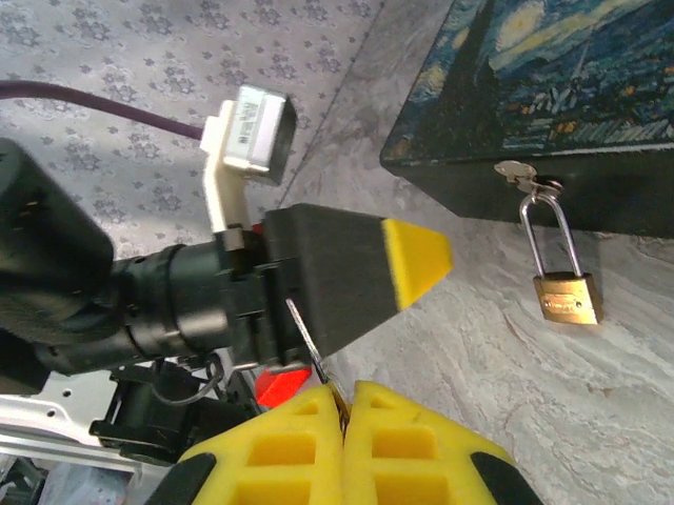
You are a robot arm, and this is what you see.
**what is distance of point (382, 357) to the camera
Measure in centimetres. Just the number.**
33.9

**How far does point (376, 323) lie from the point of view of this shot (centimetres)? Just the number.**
15.0

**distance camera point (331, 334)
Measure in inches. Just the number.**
5.9

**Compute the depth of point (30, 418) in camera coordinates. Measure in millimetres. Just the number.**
347

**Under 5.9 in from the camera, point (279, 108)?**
No

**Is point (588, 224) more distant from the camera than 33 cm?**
No

